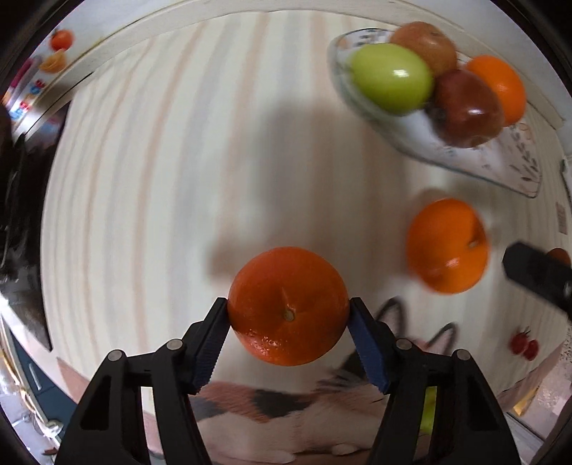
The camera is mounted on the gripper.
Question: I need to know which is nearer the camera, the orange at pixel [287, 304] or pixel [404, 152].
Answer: The orange at pixel [287, 304]

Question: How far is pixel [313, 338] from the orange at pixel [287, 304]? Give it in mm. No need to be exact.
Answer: 19 millimeters

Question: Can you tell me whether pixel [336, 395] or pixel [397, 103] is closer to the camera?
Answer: Pixel [397, 103]

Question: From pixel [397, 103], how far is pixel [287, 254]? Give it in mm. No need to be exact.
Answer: 119 millimeters

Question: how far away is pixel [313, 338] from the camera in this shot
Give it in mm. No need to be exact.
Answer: 89 millimeters

